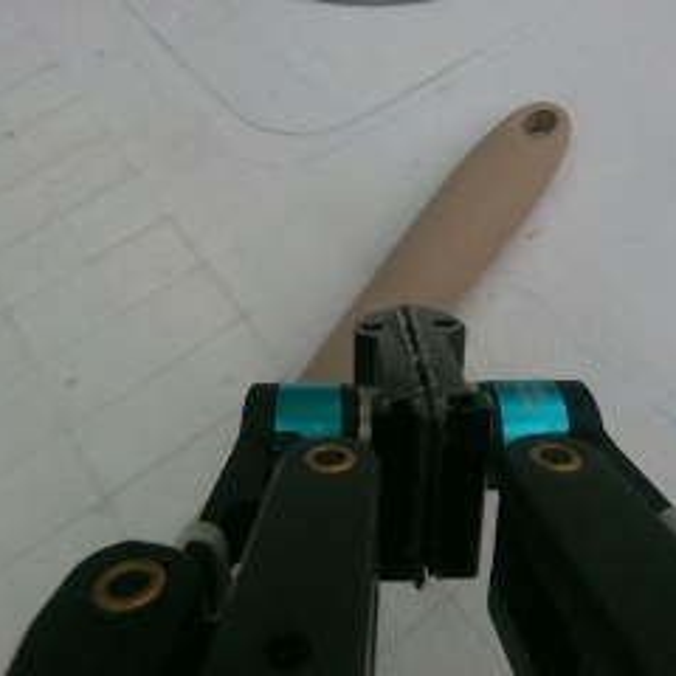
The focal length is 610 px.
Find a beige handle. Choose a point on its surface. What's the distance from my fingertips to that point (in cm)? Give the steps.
Where the fingertips would meet: pixel (388, 373), depth ≈ 11.2 cm
Beige handle: pixel (466, 223), depth ≈ 14.5 cm
Ahead = object depth - fingertip depth = 14.5 - 11.2 = 3.3 cm
Right of the fingertips ≈ 2.1 cm
Down from the fingertips ≈ -3.3 cm
Straight-line distance = √(ahead² + right² + down²) = √(3.3² + 2.1² + (-3.3)²) = 5.1 cm
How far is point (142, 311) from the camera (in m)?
0.15
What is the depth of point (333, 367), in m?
0.12
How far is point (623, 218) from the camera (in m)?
0.15
